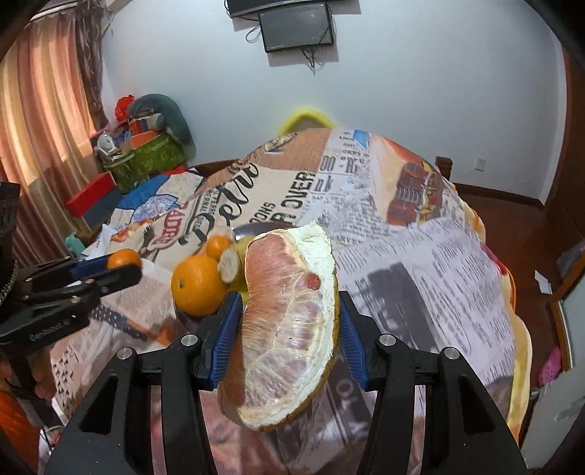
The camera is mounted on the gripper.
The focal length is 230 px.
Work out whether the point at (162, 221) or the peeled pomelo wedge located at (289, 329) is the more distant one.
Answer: point at (162, 221)
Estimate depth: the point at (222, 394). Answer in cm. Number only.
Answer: 8.8
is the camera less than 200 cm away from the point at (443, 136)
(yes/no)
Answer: Yes
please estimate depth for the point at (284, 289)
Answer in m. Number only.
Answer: 0.108
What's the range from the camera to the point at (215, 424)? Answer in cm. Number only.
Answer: 14.5
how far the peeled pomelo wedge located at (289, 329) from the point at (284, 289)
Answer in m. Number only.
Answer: 0.020
